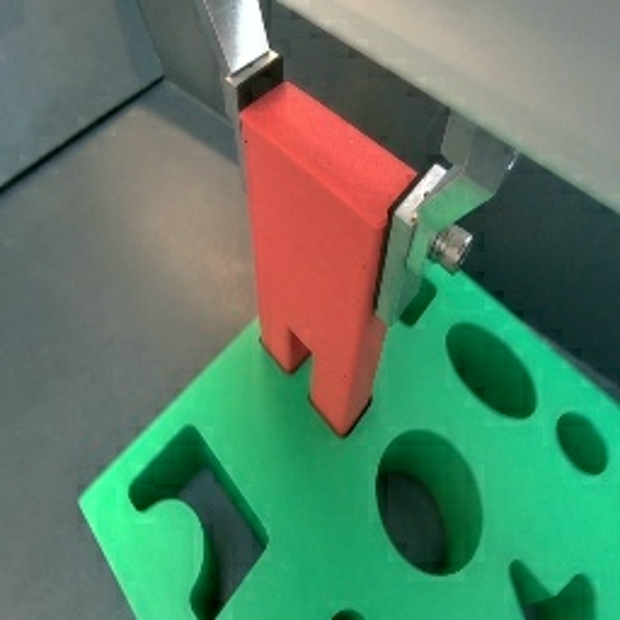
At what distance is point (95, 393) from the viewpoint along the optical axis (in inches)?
9.74

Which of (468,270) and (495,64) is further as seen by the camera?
(468,270)

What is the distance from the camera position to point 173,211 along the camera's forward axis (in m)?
0.328

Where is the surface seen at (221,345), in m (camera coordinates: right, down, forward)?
(-0.058, 0.019, 0.270)

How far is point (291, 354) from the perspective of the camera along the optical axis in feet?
0.641

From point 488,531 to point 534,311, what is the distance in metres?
0.167

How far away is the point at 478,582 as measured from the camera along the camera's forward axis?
0.543ft

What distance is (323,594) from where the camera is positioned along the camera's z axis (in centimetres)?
15.9

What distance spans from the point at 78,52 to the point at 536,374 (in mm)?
446

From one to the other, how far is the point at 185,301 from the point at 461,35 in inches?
9.83

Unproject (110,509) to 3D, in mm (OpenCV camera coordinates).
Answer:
(-87, 68, 169)

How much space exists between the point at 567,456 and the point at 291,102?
0.221 meters

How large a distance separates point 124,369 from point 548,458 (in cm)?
25.8

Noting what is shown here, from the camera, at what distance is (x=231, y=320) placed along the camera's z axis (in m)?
0.280

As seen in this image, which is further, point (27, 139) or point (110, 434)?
point (27, 139)

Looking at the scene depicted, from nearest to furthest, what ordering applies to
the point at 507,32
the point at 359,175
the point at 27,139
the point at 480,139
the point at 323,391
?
1. the point at 507,32
2. the point at 480,139
3. the point at 359,175
4. the point at 323,391
5. the point at 27,139

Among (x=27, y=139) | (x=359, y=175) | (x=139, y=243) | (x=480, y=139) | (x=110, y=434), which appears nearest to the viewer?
(x=480, y=139)

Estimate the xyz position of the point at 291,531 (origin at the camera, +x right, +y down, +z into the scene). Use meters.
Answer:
(-0.005, 0.075, 0.170)

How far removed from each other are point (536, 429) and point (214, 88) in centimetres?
36.0

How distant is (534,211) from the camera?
26.5 cm

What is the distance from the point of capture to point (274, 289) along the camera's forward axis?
0.553 ft

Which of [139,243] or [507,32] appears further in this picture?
[139,243]

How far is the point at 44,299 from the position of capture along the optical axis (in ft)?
0.915
